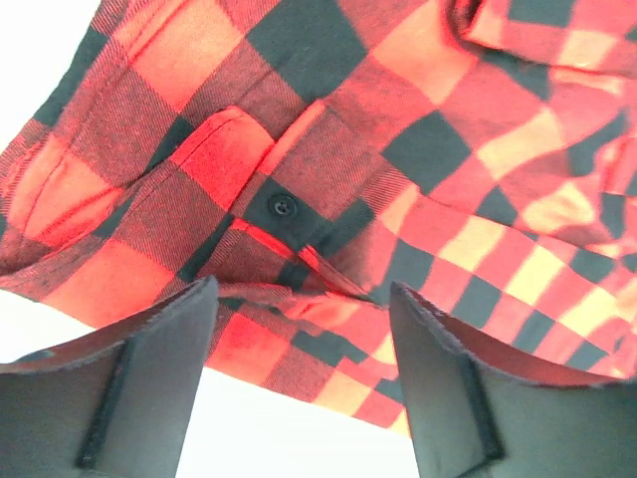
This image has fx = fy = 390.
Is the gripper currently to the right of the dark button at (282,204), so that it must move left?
yes
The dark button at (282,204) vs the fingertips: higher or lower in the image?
higher
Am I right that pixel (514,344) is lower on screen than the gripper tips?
yes
